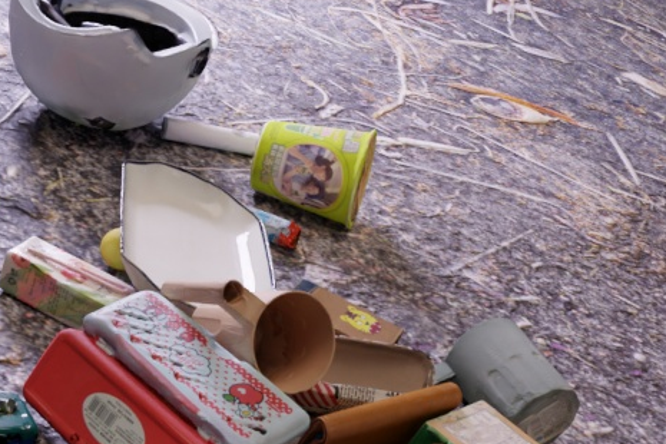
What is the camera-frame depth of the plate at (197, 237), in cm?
125.2
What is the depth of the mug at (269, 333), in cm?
109.0
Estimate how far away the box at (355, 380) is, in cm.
116.1
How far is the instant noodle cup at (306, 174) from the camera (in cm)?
146.8
